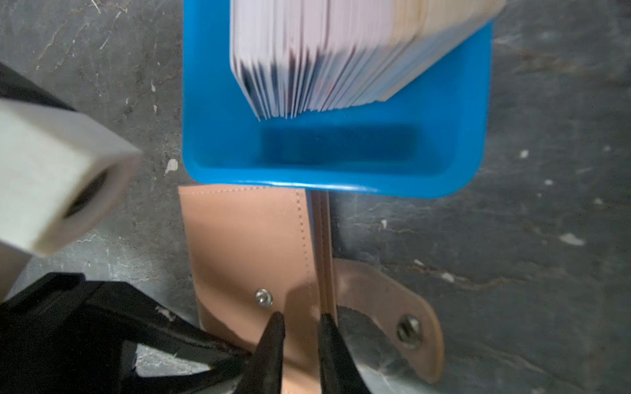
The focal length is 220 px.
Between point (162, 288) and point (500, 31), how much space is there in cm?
22.4

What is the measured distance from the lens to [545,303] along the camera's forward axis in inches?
3.22

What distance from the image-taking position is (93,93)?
0.175 meters

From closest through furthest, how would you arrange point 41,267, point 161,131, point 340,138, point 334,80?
point 334,80, point 340,138, point 161,131, point 41,267

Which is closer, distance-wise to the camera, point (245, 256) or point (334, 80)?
point (334, 80)

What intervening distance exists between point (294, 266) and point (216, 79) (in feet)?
0.263

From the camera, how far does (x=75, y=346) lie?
93 millimetres

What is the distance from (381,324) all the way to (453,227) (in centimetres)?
5.2

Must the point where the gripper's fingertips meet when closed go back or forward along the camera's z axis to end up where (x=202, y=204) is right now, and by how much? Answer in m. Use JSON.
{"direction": "forward", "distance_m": 0.018}

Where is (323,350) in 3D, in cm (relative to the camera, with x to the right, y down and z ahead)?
(0.7, 4.8, 7.4)

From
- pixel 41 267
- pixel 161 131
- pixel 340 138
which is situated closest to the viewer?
pixel 340 138

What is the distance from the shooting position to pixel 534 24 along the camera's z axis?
3.07 inches

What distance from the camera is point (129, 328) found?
0.101m

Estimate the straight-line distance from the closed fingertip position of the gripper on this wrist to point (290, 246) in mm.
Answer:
31

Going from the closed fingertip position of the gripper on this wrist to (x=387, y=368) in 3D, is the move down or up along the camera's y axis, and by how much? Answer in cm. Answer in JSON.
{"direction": "down", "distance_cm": 2.4}

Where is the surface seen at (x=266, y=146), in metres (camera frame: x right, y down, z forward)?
(-0.020, -0.025, 0.117)

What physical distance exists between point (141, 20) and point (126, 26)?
0.056 ft

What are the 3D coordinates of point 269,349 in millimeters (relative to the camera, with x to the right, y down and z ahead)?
(-11, 46, 72)

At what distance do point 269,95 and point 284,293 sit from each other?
0.079 m

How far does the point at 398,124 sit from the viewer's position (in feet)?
0.310

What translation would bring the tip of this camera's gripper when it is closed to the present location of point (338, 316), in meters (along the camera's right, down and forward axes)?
(0.016, 0.005, 0.015)

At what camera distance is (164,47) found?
0.471ft

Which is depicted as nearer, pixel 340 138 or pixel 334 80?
pixel 334 80

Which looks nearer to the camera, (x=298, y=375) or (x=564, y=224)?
(x=564, y=224)

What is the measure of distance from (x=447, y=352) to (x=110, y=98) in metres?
0.257

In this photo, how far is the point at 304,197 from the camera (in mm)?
92

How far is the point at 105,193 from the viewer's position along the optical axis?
0.074m
